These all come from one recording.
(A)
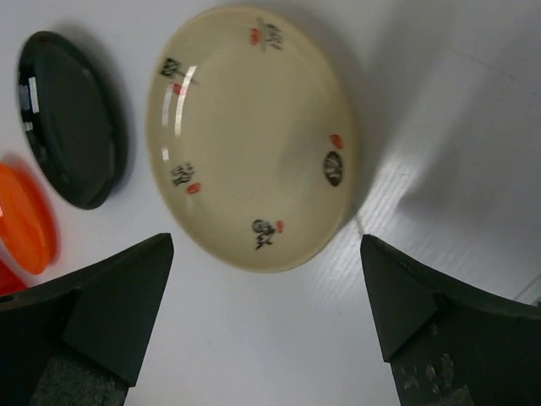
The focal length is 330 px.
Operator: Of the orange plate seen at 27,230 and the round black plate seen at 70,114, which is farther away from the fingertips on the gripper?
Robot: orange plate
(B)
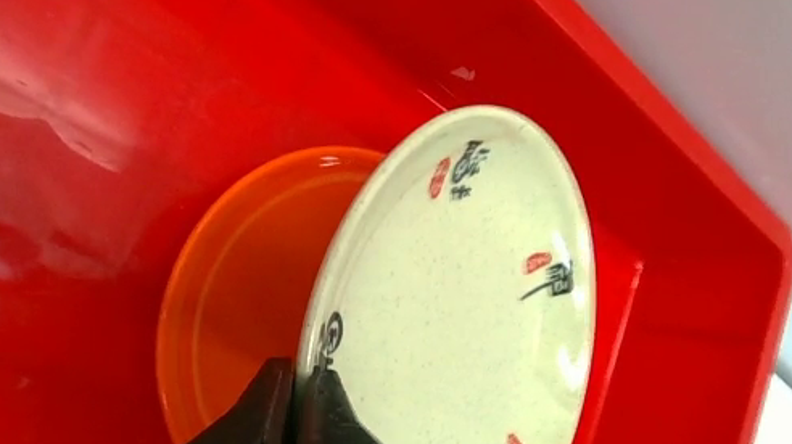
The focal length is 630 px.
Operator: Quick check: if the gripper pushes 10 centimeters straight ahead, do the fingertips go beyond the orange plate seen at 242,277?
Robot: Yep
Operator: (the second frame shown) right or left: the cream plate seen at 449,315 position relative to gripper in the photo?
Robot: right
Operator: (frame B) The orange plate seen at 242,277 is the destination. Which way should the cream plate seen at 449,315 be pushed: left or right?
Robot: left
